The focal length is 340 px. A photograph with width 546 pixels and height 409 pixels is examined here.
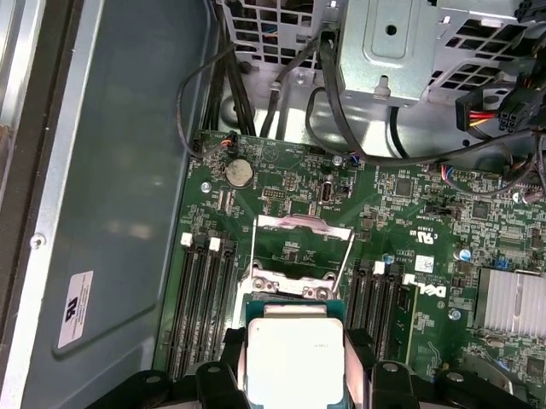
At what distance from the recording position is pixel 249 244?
251mm

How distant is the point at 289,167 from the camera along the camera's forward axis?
255 millimetres

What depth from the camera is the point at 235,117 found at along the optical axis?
0.899 feet

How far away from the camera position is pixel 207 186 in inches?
10.04

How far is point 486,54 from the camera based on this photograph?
0.694 ft

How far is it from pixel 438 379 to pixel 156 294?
192 mm

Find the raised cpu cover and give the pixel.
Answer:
(302,221)

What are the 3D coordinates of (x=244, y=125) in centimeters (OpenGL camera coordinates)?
(-2.3, 6.6, -26.8)

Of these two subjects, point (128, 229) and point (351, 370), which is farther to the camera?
point (128, 229)

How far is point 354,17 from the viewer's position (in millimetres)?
177

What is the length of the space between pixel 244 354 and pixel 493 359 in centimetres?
20.6

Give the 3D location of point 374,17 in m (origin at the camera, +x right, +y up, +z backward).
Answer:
(0.053, 0.101, -0.176)

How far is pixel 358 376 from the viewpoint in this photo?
0.117 meters

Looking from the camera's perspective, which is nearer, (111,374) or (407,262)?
(111,374)

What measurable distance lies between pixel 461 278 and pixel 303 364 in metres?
0.161

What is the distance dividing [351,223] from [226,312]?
0.113 m

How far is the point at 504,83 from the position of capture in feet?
0.775

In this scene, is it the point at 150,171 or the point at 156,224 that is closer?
the point at 150,171
